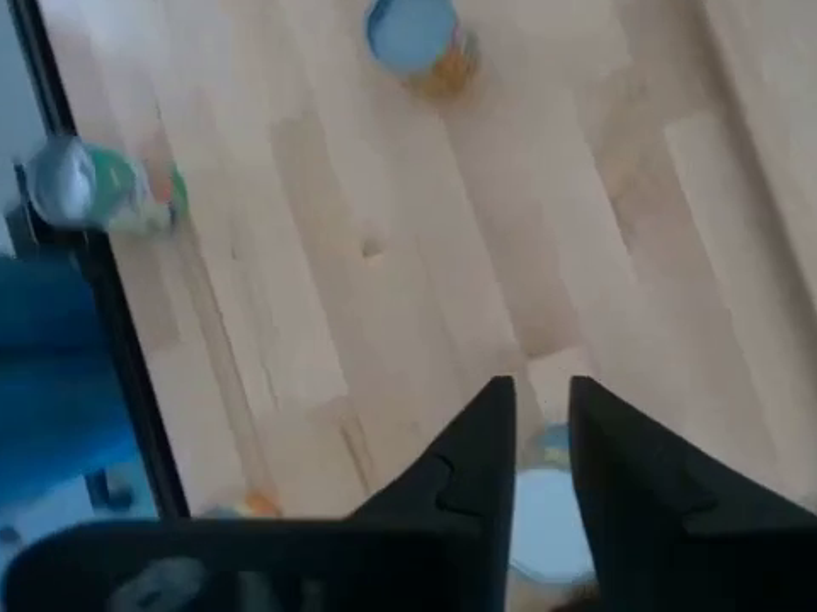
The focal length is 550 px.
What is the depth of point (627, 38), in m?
0.374
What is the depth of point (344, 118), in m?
0.432
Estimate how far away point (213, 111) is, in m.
0.466
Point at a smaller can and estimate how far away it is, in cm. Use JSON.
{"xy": [419, 41], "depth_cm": 35.9}
